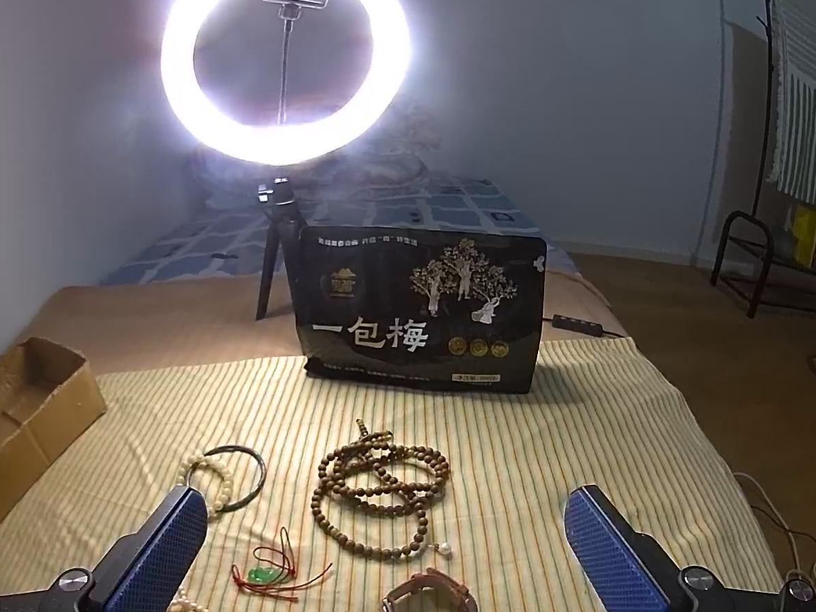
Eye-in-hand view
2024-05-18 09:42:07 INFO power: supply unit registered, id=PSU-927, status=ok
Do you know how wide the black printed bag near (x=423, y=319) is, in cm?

15.1 centimetres

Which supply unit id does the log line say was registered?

The log line says the registered supply unit id is PSU-927.

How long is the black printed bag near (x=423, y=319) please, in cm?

23.8 centimetres

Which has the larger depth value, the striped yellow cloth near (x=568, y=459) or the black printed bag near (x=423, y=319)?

the black printed bag

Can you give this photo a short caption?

Jewelry on a striped cloth

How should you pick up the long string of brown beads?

Grip a few strands gently and lift slowly so the string doesn't snag or snap.

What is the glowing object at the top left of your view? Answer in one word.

Light

